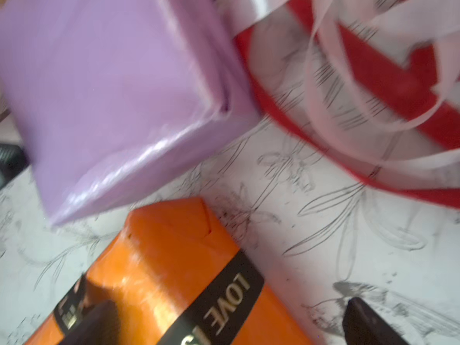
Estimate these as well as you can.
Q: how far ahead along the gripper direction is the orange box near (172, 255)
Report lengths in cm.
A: roughly 4.1 cm
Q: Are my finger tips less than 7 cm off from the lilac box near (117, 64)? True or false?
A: false
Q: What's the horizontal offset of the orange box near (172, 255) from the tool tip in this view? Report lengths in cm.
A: 3.1 cm to the left
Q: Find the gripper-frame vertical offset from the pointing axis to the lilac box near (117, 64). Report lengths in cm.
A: 7.2 cm up
